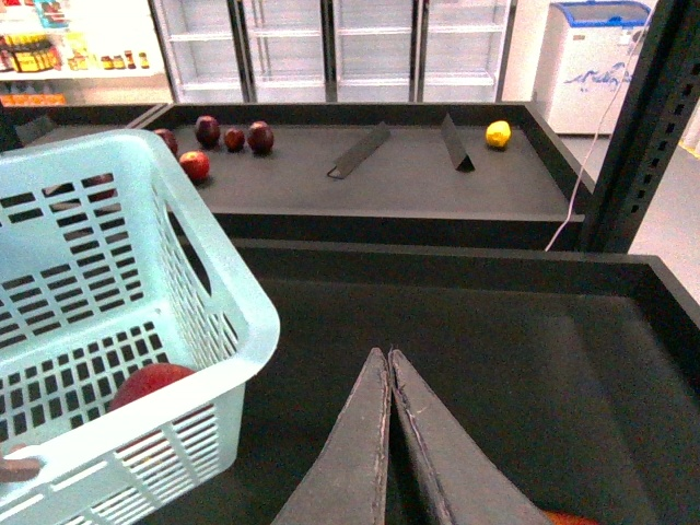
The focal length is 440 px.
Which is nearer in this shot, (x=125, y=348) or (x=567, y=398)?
(x=125, y=348)

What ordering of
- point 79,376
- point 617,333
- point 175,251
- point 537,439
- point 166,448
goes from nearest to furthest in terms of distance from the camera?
point 166,448 → point 175,251 → point 79,376 → point 537,439 → point 617,333

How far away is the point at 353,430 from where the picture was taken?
2.81 inches

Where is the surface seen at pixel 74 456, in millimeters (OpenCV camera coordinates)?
(-112, 77, 175)

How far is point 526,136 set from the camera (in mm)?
1259

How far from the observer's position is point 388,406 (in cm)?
8.2

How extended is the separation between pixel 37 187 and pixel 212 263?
0.206 m

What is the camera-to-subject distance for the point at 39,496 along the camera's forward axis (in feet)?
0.665

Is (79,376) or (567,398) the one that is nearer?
(79,376)

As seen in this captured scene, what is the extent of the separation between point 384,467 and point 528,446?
488 millimetres

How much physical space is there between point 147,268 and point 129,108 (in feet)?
4.005

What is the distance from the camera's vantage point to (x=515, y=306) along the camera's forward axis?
2.243ft

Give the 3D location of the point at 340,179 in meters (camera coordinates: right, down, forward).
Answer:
(-0.023, -0.214, 1.059)

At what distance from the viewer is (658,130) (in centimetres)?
57.6

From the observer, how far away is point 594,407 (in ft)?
1.758

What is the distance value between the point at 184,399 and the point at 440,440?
0.158 m

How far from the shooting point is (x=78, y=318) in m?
0.450

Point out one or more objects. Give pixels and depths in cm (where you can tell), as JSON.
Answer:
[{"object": "shelf post", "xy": [645, 121], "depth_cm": 59.1}, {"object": "apple", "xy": [148, 385]}, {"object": "dark shelf", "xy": [416, 176]}, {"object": "yellow fruit", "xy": [498, 133], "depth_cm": 118.8}, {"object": "basket", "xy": [132, 219], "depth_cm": 41.4}]
